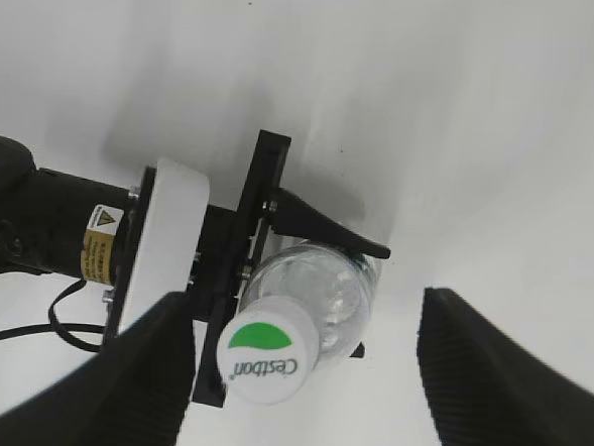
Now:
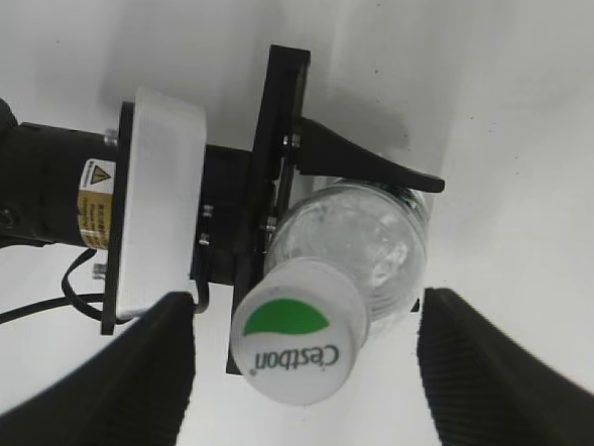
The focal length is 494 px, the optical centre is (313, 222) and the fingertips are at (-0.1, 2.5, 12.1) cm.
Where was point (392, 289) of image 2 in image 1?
[341, 331]
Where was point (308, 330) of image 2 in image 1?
[276, 347]
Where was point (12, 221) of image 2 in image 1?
[21, 250]
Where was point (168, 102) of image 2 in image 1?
[184, 171]
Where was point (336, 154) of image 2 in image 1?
[304, 220]
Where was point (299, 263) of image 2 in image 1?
[271, 300]
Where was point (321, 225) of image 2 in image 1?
[288, 276]
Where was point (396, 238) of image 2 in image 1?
[348, 292]
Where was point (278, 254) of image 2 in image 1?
[252, 296]
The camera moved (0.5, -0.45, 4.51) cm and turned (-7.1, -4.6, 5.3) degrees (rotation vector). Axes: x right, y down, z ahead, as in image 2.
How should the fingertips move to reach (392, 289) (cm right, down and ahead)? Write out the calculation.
In image 1: (341, 331)
Lens distortion: small
Corrected for the turn = (341, 331) rotated by (7.1, 4.6, -5.3) degrees = (387, 264)
Shift in y = 264 - 289 = -25 px
Pixels from centre = 264 - 222 = 42 px
Depth = (focal length · move down - pixels from centre · move ahead) / shift = (494 · (-0.45) - 42 · 4.51) / (-25) = (-222.3 - 189.42) / (-25) = -411.72 / (-25) = 16.5 cm
Right of the camera = (x - centre x) · depth / focal length = (392 - 313) · 16.5 / 494 = 2.6 cm
Down from the camera = (y - centre y) · depth / focal length = (289 - 222) · 16.5 / 494 = 2.2 cm
From the fingertips = (right, down, depth) - fingertips = (2.6, 2.2, 16.5) - (-0.1, 2.5, 12.1) = (2.7, -0.3, 4.4) cm
Would the fingertips close on that exact spot? no
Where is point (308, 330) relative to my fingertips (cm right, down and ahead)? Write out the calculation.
In image 1: (276, 347)
Lens distortion: small
Corrected for the turn = (276, 347) rotated by (7.1, 4.6, -5.3) degrees = (325, 284)
Shift in y = 284 - 330 = -46 px
Pixels from centre = 284 - 222 = 62 px
Depth = (focal length · move down - pixels from centre · move ahead) / shift = (494 · (-0.45) - 62 · 4.51) / (-46) = (-222.3 - 279.62) / (-46) = -501.92 / (-46) = 10.9 cm
Right of the camera = (x - centre x) · depth / focal length = (308 - 313) · 10.9 / 494 = -0.1 cm
Down from the camera = (y - centre y) · depth / focal length = (330 - 222) · 10.9 / 494 = 2.4 cm
From the fingertips = (right, down, depth) - fingertips = (-0.1, 2.4, 10.9) - (-0.1, 2.5, 12.1) = (0.0, -0.1, -1.2) cm
Would the fingertips close on that exact spot? yes
